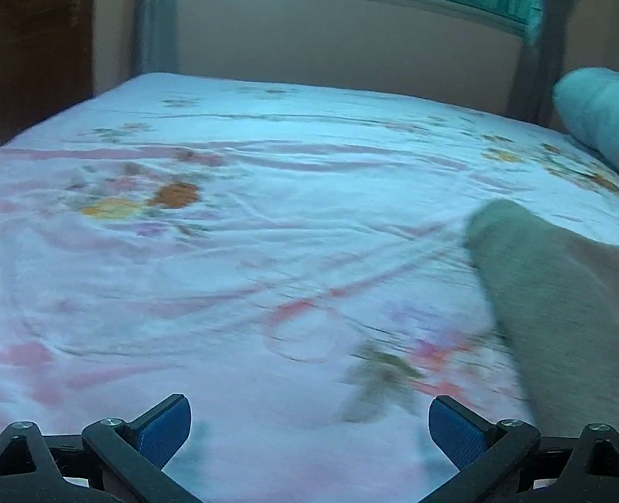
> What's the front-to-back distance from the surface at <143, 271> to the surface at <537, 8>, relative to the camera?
I'd say 110.9 centimeters.
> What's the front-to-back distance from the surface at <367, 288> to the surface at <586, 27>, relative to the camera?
I'd say 113.1 centimeters.
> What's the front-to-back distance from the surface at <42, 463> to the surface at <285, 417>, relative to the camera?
I'd say 11.9 centimeters.
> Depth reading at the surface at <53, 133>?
59.8 centimeters.
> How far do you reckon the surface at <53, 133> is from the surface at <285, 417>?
I get 67.8 centimeters.
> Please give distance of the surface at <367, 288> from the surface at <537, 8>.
Straight line: 190.5 centimeters.
